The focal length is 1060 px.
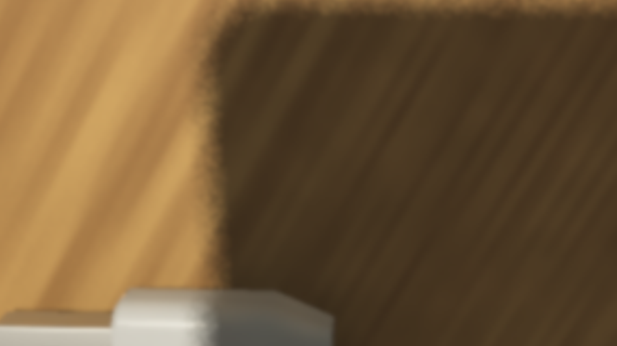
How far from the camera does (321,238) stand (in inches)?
4.29

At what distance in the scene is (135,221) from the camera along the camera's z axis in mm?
110

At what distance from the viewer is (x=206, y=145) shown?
4.24 inches

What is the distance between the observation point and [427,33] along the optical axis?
10.4 centimetres

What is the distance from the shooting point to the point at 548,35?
103 millimetres

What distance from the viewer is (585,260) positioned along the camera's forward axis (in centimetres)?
10.7
